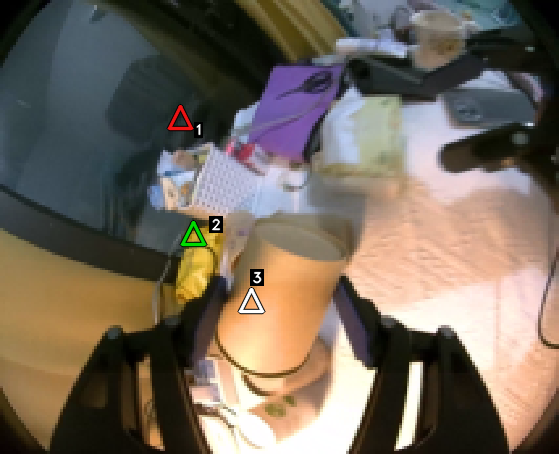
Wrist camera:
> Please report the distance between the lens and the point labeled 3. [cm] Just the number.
9.7
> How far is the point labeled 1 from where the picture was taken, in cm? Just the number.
48.6
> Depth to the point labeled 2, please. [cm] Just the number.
33.5
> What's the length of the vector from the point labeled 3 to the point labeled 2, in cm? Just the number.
27.1
